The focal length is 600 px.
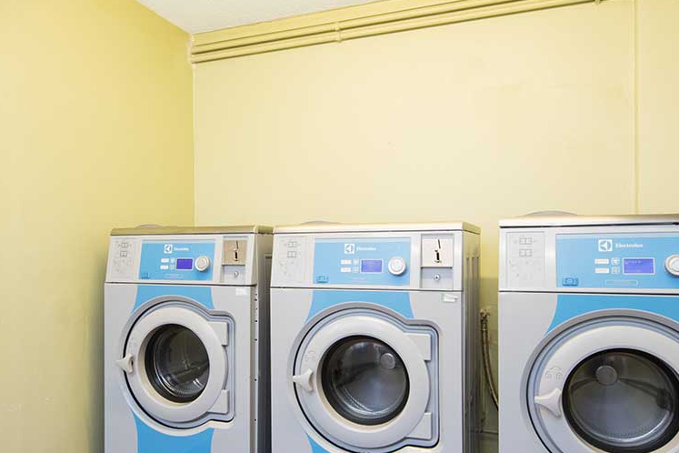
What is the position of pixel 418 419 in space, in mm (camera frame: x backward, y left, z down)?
(-2137, -271, 691)

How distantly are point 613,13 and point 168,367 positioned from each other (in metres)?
2.58

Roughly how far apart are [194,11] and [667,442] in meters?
2.88

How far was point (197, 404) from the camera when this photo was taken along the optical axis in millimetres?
2380

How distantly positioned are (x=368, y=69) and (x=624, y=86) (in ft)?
3.93

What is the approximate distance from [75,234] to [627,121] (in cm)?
254

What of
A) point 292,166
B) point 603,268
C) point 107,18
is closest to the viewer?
point 603,268

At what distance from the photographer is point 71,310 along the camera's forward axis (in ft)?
8.22

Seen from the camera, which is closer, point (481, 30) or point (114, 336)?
point (114, 336)

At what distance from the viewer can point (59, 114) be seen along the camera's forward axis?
2.51 m

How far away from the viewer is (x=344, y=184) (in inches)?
129

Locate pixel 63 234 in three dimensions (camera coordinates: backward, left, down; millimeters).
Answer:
(-2488, 1212, 34)

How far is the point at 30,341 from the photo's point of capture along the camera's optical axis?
2283mm

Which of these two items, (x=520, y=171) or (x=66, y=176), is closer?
(x=66, y=176)

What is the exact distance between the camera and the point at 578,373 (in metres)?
2.10

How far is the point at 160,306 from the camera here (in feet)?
8.05

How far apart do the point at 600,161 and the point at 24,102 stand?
253 centimetres

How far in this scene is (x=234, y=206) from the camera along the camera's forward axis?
3478 mm

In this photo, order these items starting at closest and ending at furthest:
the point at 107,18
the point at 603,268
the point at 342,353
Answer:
the point at 603,268 < the point at 342,353 < the point at 107,18

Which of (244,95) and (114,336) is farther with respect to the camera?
(244,95)

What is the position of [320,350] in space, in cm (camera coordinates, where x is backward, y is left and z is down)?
(-224, 8, 47)

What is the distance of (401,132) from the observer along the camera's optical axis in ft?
10.5

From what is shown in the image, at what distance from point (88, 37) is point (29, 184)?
31.6 inches
